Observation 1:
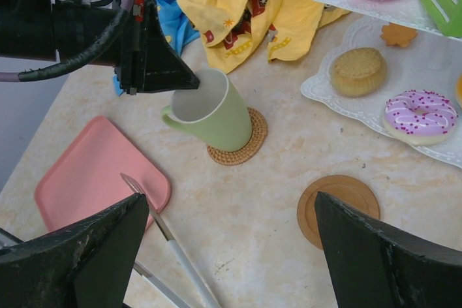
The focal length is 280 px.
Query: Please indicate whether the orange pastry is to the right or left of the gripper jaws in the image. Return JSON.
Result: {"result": "right"}
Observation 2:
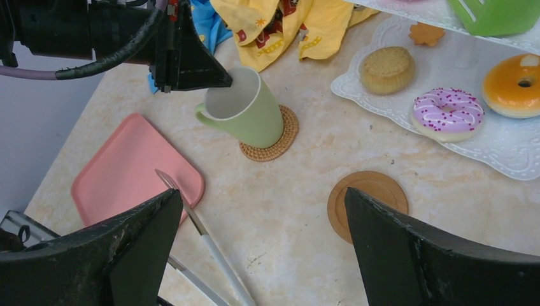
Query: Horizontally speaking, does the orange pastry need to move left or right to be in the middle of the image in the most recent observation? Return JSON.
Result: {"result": "left"}
